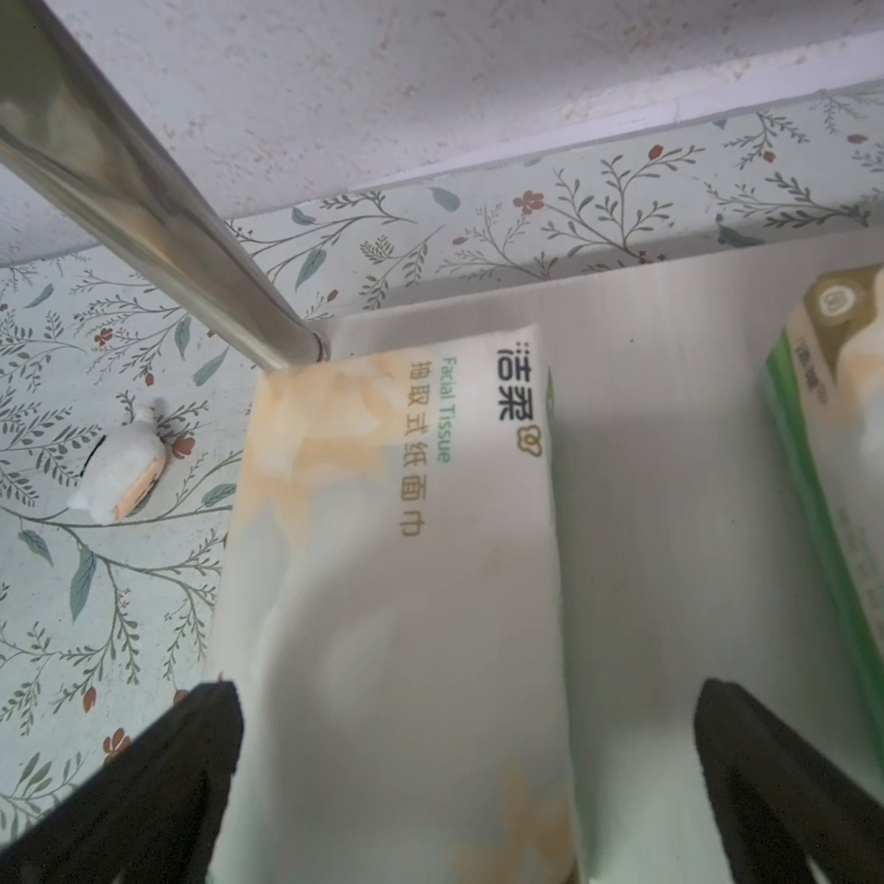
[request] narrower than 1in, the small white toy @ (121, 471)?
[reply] no
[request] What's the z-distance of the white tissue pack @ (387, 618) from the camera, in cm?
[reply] Its depth is about 11.0cm.
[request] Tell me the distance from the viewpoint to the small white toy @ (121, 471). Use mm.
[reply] The depth is 281mm.
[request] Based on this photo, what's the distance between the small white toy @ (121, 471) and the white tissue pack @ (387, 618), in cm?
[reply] 24.8cm
